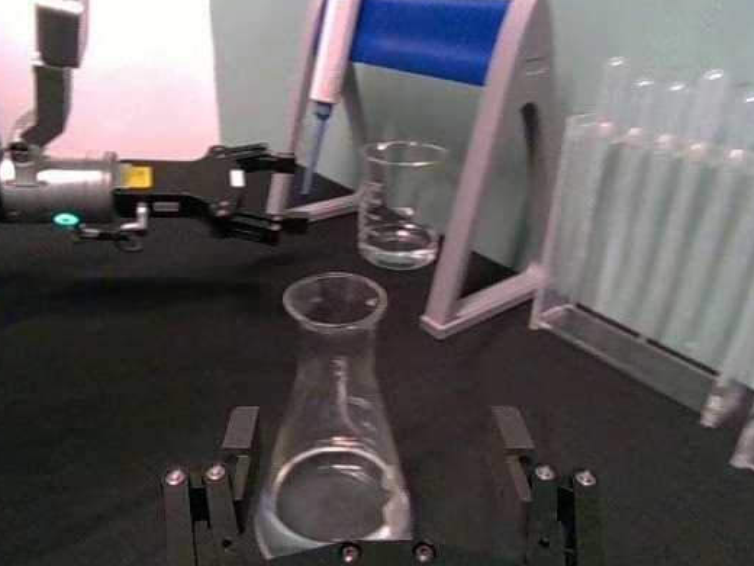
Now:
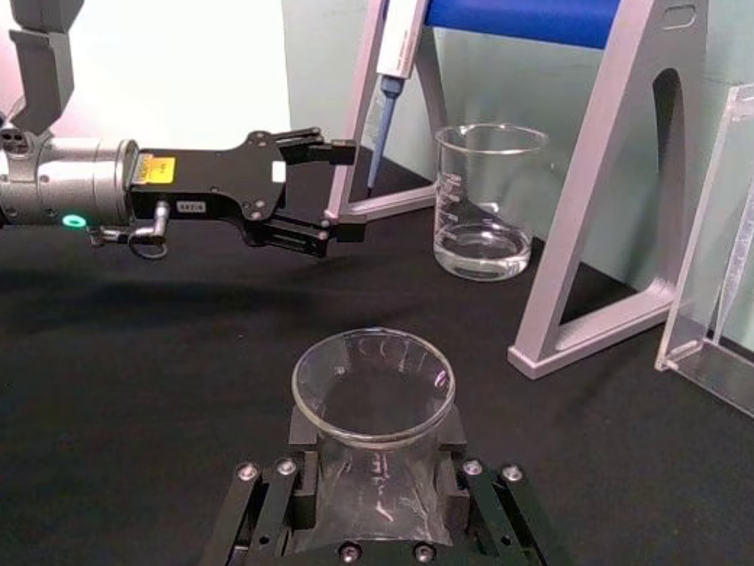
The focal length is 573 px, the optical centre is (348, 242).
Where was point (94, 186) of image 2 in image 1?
[86, 189]
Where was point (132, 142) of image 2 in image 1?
[114, 154]
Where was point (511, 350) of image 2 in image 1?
[422, 318]
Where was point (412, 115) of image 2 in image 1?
[338, 134]
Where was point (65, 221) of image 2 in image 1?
[57, 219]
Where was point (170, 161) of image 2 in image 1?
[147, 170]
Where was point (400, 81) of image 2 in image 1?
[329, 106]
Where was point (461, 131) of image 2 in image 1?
[380, 147]
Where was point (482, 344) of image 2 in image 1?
[401, 318]
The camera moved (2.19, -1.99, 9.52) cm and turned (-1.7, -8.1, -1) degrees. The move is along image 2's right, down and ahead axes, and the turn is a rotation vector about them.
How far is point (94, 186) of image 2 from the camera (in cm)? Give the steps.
In image 1: (86, 189)
Lens distortion: small
Corrected for the turn = (86, 189) rotated by (1.7, 8.1, 1) degrees = (179, 171)
Shift in x = 179 - 94 = 85 px
Pixels from centre = 179 - 348 = -169 px
Depth = (focal length · move right - pixels from centre · move ahead) / shift = (573 · 2.19 - (-169) · 9.52) / 85 = (1254.87 - (-1608.88)) / 85 = 2863.75 / 85 = 33.7 cm
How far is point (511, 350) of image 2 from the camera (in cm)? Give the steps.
In image 1: (422, 318)
Lens distortion: small
Corrected for the turn = (422, 318) rotated by (1.7, 8.1, 1) degrees = (505, 305)
Shift in y = 305 - 350 = -45 px
Pixels from centre = 305 - 242 = 63 px
Depth = (focal length · move down - pixels from centre · move ahead) / shift = (573 · (-1.99) - 63 · 9.52) / (-45) = (-1140.27 - 599.76) / (-45) = -1740.03 / (-45) = 38.7 cm
